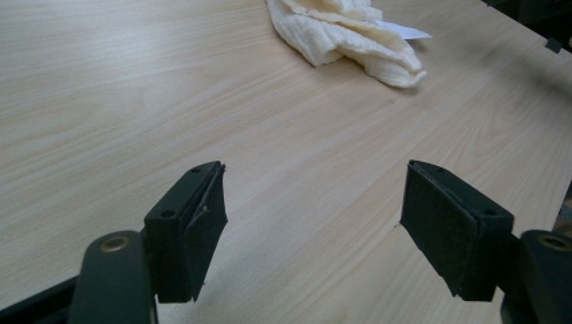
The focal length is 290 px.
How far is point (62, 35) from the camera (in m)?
0.209
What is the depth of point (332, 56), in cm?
26.8
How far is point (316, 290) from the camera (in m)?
0.149
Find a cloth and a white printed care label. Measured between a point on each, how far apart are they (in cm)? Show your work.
Cloth: at (328, 29), depth ≈ 25.8 cm
White printed care label: at (416, 34), depth ≈ 32.7 cm
Offset across the image ≈ 11.2 cm
Depth offset = 32.7 - 25.8 = 6.9 cm
Distance = √(offset across the image² + depth offset²) = √(11.2² + 6.9²) = 13.2 cm
